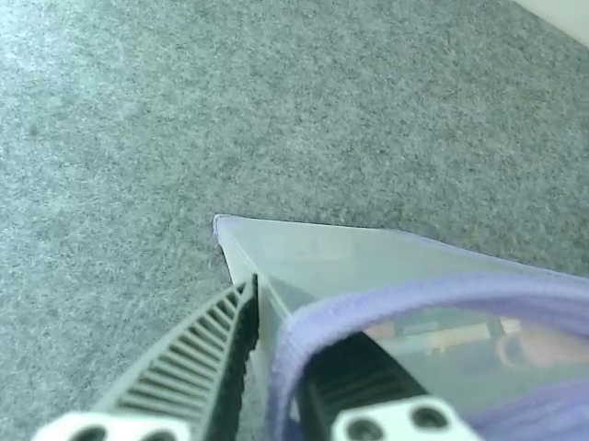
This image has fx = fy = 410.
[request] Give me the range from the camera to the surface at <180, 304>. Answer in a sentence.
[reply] The surface at <180, 304> has a depth from the camera of 26.4 centimetres.
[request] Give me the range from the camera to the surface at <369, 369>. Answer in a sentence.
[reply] The surface at <369, 369> has a depth from the camera of 9.3 centimetres.
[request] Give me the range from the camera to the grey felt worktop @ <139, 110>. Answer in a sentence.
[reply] The grey felt worktop @ <139, 110> has a depth from the camera of 28.6 centimetres.
